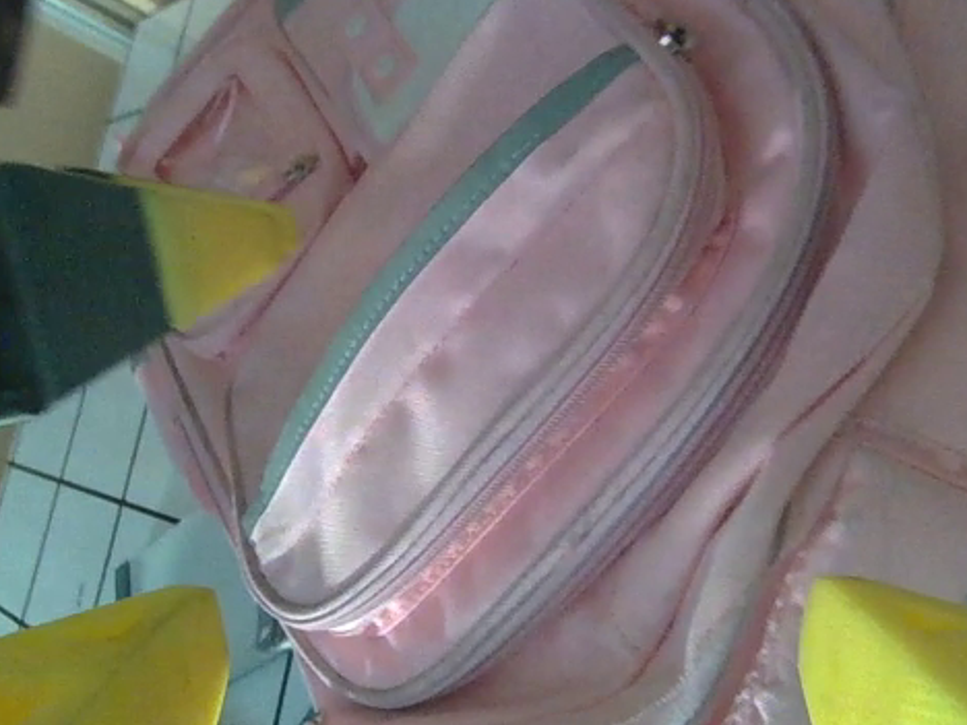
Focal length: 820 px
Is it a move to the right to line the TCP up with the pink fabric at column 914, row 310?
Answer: Yes
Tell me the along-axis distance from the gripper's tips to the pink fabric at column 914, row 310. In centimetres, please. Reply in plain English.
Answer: The pink fabric at column 914, row 310 is 9.1 cm ahead.
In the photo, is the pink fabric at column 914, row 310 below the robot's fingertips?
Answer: No.
